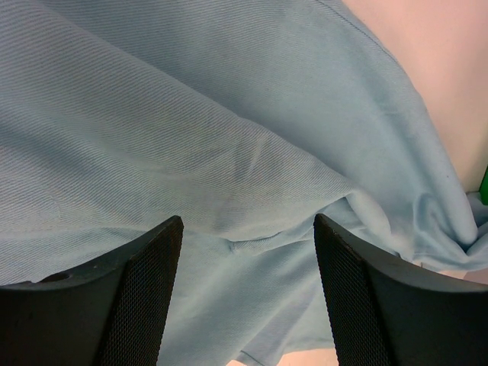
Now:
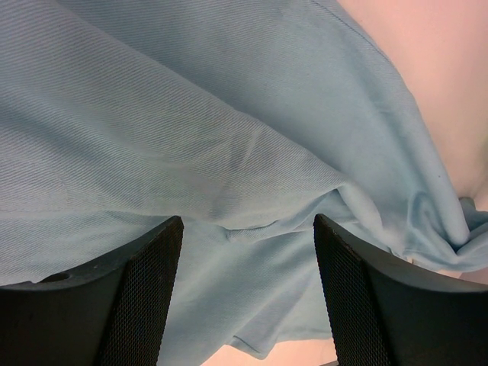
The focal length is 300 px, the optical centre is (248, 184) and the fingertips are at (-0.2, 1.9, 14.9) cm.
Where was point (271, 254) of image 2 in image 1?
[276, 265]
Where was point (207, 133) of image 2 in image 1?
[210, 142]
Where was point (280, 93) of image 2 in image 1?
[283, 97]
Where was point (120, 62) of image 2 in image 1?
[114, 69]
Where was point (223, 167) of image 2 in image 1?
[227, 178]
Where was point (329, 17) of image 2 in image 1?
[333, 17]
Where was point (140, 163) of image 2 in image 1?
[138, 175]
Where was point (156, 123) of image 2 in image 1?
[155, 132]
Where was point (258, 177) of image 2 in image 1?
[264, 187]
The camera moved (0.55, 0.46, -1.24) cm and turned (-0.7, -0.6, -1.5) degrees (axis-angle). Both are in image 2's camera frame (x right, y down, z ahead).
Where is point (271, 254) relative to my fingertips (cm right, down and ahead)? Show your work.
Match in image 1: (276, 265)
Lens distortion: small
With the camera's turn undone = (276, 265) rotated by (0.7, 0.6, 1.5) degrees = (277, 262)
Disparity in y = 262 - 254 = 8 px, too small to triangulate
Depth ~ 31.3 cm
Right of the camera = (x - centre x) * depth / focal length = (271 - 248) * 31.3 / 300 = 2.4 cm
Down from the camera = (y - centre y) * depth / focal length = (254 - 184) * 31.3 / 300 = 7.3 cm
Offset = (right, down, depth) - fingertips = (2.4, 7.3, 31.3) - (-0.2, 1.9, 14.9) = (2.6, 5.4, 16.4) cm
Would closing now pinch that exact spot? no
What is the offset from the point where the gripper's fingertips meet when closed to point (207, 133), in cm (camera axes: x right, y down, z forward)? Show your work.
Match in image 1: (210, 142)
Lens distortion: small
With the camera's turn undone = (210, 142) rotated by (0.7, 0.6, 1.5) degrees = (214, 137)
Disparity in x = 214 - 207 = 7 px, too small to triangulate
Depth ~ 18.0 cm
Right of the camera = (x - centre x) * depth / focal length = (207 - 248) * 18.0 / 300 = -2.5 cm
Down from the camera = (y - centre y) * depth / focal length = (133 - 184) * 18.0 / 300 = -3.1 cm
Offset = (right, down, depth) - fingertips = (-2.5, -3.1, 18.0) - (-0.2, 1.9, 14.9) = (-2.3, -5.0, 3.1) cm
Would closing now pinch that exact spot? no
